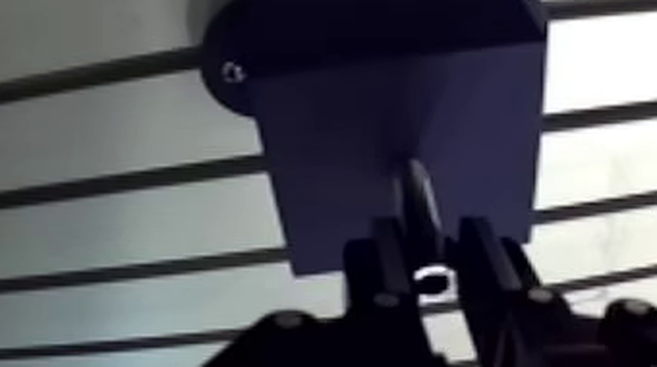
Query: Where in the image do you see a bolt, and how far from the camera (in cm)?
Result: (x=418, y=192), 18.7 cm
Query: From the camera, how far is the dark block located at (x=393, y=76)? Use a full sentence.
Result: The dark block located at (x=393, y=76) lies at roughly 18.2 cm from the camera.
Query: Now find how far pixel (x=451, y=269) is from pixel (x=136, y=248). Use a full sentence.
Result: The straight-line distance between pixel (x=136, y=248) and pixel (x=451, y=269) is 17.7 cm.
Query: Tell me the distance from the viewpoint to pixel (x=136, y=20). Use a full sentence.
Result: Relative to the camera, pixel (x=136, y=20) sits at a depth of 24.4 cm.
